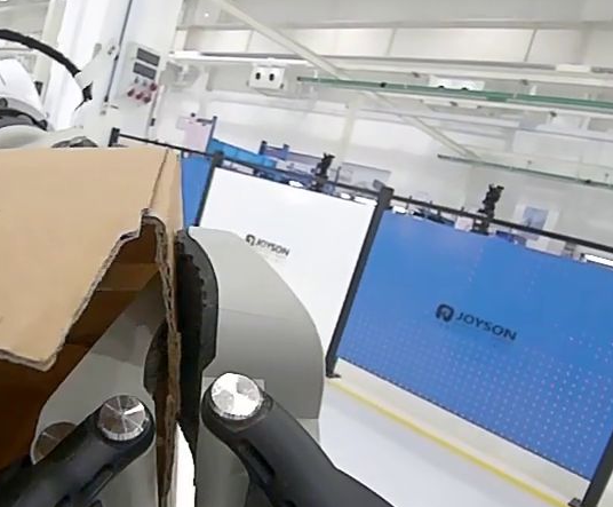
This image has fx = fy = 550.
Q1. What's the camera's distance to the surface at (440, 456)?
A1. Around 106.4 inches.

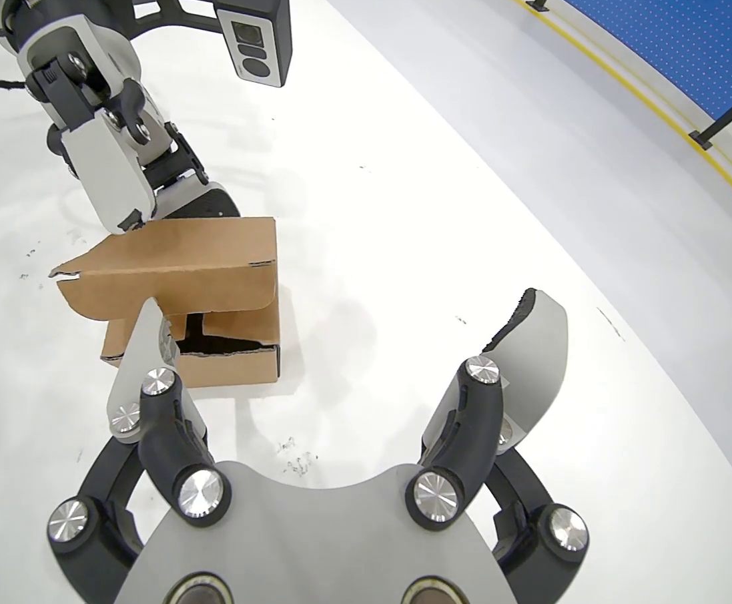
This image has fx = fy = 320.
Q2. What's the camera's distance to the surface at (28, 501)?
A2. Around 6.6 inches.

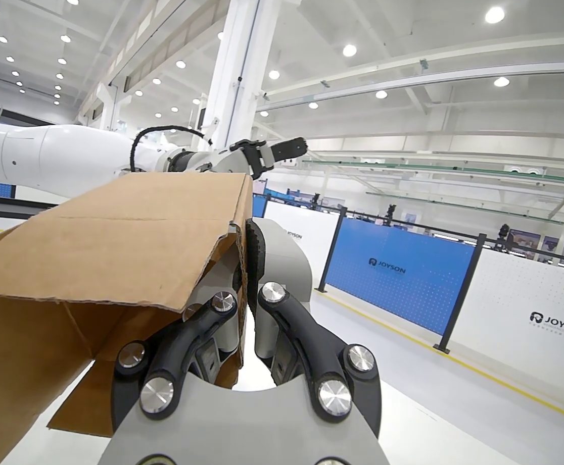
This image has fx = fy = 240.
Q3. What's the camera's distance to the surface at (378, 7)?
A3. Around 115.4 inches.

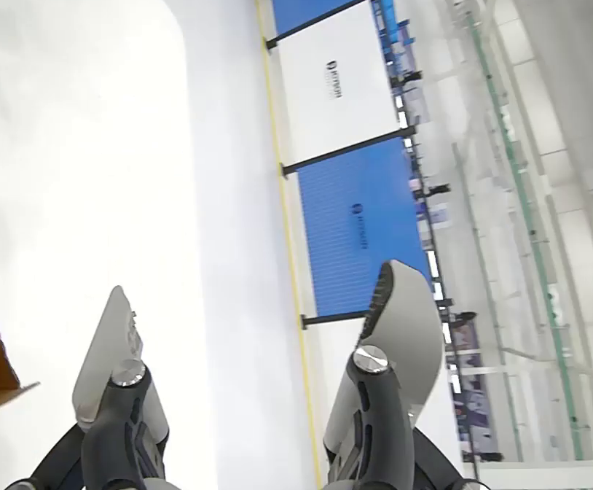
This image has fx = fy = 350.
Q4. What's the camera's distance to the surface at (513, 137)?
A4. Around 165.9 inches.

